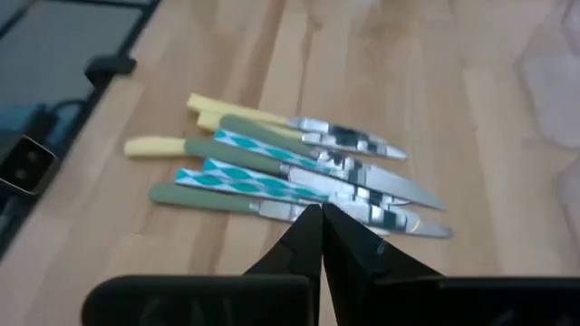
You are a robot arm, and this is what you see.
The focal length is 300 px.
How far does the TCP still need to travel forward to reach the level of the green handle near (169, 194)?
Estimated 0.152 m.
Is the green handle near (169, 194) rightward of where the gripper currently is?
Nope.
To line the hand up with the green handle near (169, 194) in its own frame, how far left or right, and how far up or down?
You'd move 0.127 m left and 0.068 m down.
